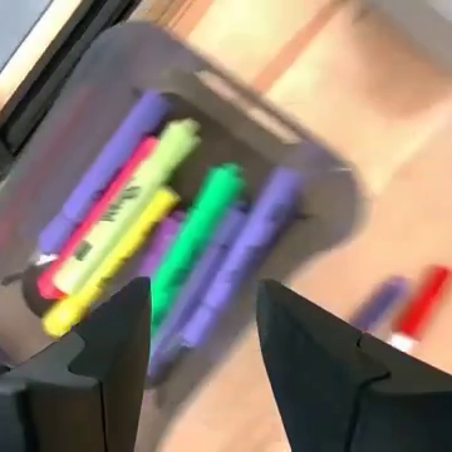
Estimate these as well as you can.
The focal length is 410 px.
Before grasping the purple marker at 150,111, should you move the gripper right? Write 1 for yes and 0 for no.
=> 0
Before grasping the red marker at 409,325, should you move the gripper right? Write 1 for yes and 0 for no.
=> 1
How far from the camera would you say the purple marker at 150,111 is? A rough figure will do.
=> 23 centimeters
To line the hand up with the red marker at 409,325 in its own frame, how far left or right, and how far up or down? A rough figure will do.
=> Right by 13 centimeters, down by 8 centimeters
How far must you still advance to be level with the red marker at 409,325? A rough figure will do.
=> 10 centimeters
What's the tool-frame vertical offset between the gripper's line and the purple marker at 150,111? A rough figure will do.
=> Up by 4 centimeters
